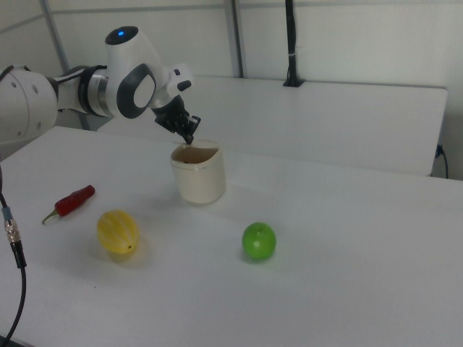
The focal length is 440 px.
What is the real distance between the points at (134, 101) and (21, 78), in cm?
24.3
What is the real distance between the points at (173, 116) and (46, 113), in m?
0.383
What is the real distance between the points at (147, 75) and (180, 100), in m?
0.159
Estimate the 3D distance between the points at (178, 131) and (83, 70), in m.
0.288
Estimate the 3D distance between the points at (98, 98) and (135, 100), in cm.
7.3
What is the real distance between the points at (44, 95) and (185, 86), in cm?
36.9
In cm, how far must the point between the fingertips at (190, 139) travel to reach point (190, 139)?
1.7
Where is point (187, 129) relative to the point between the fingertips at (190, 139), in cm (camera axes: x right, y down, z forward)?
-0.3, -2.4, -4.8
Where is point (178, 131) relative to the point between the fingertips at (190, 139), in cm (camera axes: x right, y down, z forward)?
-2.7, -1.8, -4.5
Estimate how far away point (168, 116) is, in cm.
101.8
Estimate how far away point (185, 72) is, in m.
0.979
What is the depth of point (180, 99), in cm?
102.6
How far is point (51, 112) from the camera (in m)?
0.683
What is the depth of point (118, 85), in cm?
84.0
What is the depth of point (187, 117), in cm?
105.3
